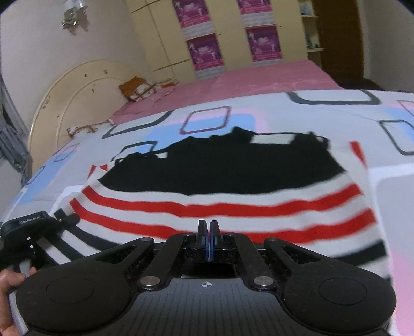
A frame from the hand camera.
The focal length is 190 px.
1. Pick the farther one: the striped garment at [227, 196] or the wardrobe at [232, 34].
the wardrobe
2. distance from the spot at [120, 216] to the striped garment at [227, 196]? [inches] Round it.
~6 inches
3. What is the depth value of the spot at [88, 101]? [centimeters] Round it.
~131 centimeters
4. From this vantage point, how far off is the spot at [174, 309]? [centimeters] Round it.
~4 centimeters
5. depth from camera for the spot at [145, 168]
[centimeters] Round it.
~33 centimeters
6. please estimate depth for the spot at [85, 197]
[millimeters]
~298 millimeters
